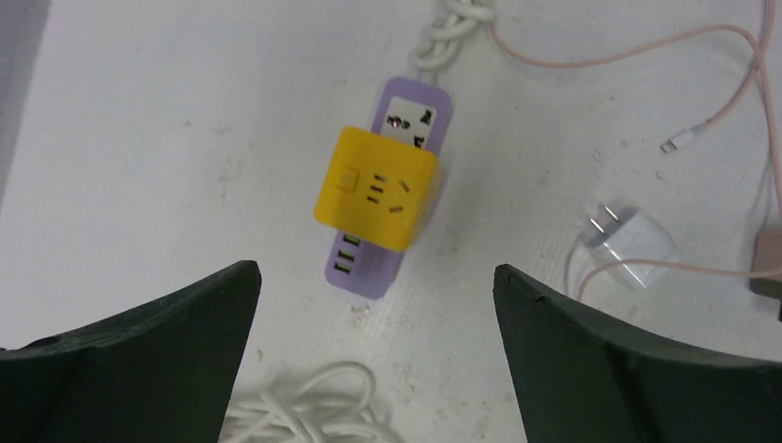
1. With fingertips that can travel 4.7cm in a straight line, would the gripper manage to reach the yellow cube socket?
no
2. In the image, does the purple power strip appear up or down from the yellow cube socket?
down
